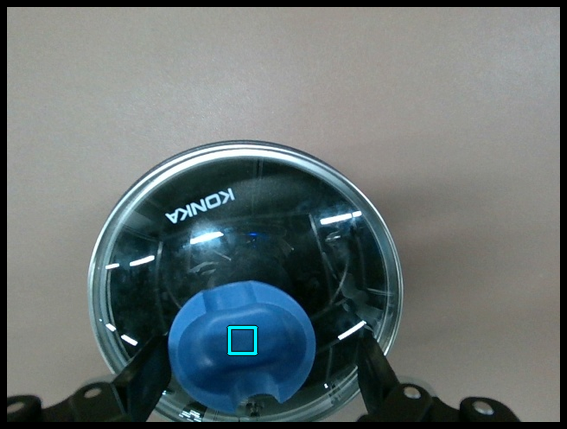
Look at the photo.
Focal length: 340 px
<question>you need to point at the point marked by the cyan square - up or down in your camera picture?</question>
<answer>Up.</answer>
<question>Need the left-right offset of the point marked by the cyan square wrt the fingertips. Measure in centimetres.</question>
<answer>Left: 0.7 cm.</answer>
